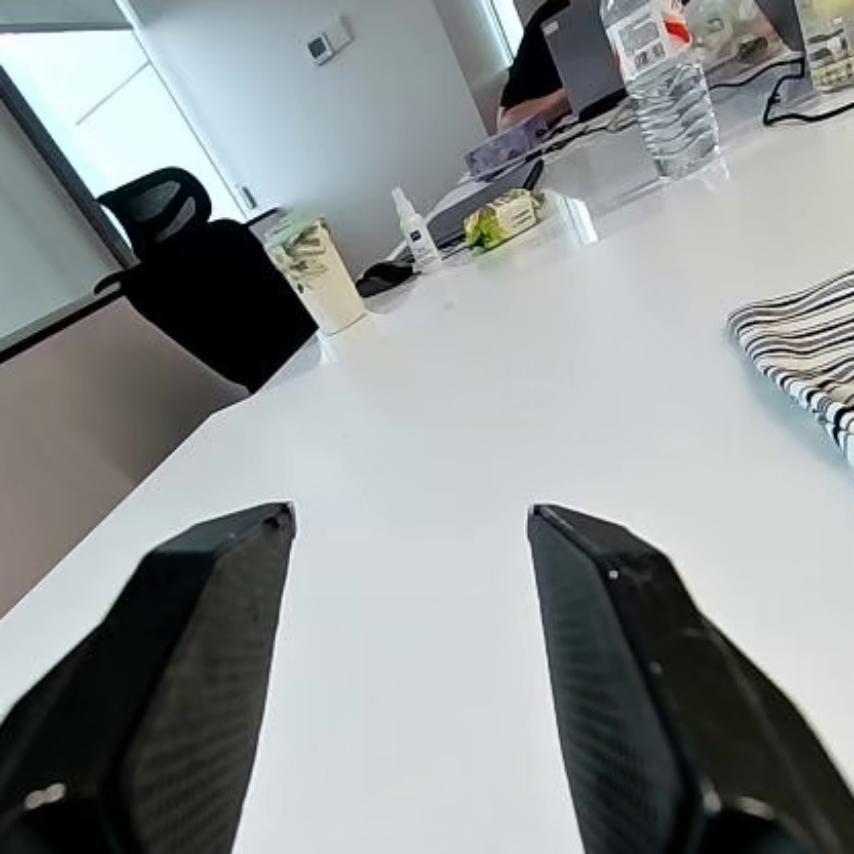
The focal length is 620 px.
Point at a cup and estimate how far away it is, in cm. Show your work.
Pixel: (306, 253)
Edges: (294, 287), (343, 261)
Apparent span = √((343 − 294)² + (287 − 261)²) = 55 px
Real span ≈ 7.5 cm
Depth = focal length × real span / apparent span = 620 × 7.5 / 55 = 84.5 cm
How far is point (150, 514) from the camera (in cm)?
67.1
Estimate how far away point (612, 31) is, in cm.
58.6
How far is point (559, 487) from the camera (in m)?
0.314
